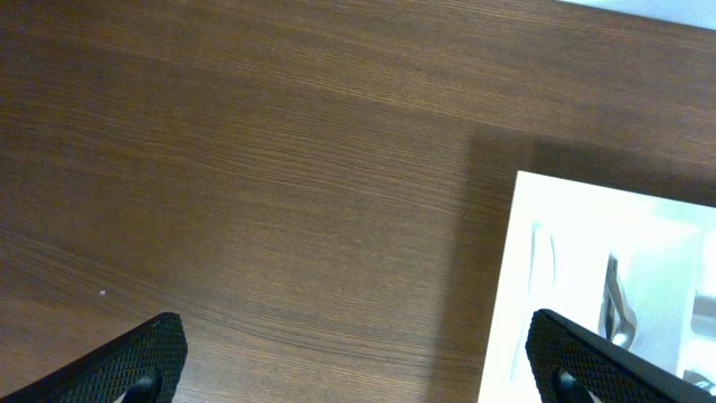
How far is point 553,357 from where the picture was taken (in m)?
0.084

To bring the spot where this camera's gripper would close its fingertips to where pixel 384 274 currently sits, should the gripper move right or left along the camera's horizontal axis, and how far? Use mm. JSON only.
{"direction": "right", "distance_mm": 26}

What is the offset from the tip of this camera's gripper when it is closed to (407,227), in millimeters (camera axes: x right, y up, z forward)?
(51, 7, 286)

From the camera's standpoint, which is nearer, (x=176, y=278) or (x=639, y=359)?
(x=639, y=359)

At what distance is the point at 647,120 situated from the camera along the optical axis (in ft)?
1.271

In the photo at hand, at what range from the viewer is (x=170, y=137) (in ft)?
1.261

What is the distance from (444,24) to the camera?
1.286 ft

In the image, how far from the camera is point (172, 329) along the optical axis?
0.296 feet

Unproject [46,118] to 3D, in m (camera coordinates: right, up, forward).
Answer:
(-0.336, 0.090, 0.385)

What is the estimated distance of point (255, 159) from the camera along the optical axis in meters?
0.384

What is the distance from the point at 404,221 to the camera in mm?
381

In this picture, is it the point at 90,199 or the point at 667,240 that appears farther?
the point at 90,199

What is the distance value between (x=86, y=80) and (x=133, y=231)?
0.564 ft

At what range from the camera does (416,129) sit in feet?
1.266

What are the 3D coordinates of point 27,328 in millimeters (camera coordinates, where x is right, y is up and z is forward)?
(-346, -131, 374)

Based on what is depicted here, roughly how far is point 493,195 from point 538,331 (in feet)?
1.016

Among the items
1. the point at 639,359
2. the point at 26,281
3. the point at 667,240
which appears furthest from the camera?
the point at 26,281

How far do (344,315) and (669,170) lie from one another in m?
0.379

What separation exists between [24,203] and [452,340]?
47.4 cm

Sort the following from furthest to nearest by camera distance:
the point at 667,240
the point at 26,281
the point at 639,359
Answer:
the point at 26,281 > the point at 667,240 > the point at 639,359

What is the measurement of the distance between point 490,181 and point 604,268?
0.149m

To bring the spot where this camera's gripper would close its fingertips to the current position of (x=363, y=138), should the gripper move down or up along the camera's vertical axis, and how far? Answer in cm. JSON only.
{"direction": "up", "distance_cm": 10.1}

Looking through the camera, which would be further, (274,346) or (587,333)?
(274,346)

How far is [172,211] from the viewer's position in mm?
381

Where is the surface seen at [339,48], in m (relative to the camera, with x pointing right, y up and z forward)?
(-0.022, 0.165, 0.390)

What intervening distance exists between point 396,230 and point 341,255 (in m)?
0.063

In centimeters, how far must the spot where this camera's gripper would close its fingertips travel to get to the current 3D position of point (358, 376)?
31.4
